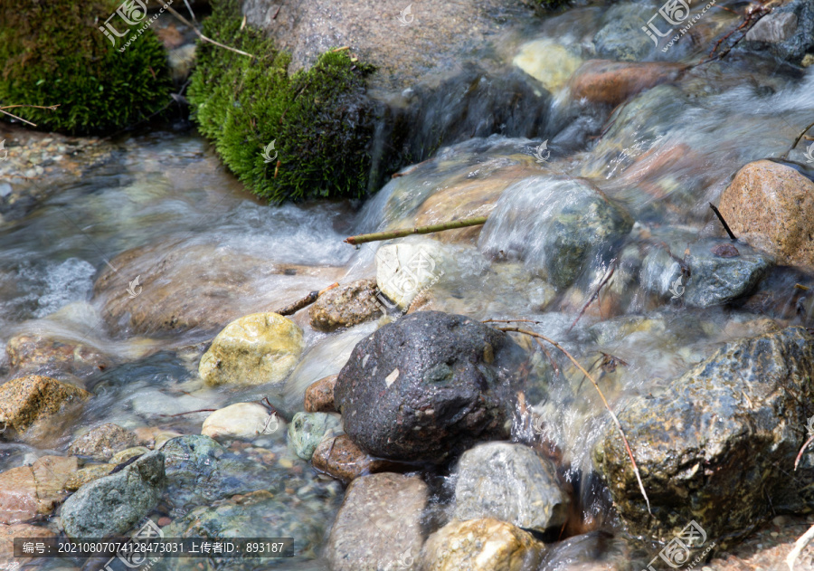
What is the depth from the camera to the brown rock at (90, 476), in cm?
331.4
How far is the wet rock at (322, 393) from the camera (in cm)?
372.1
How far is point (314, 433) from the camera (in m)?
3.551
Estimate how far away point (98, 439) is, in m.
3.621
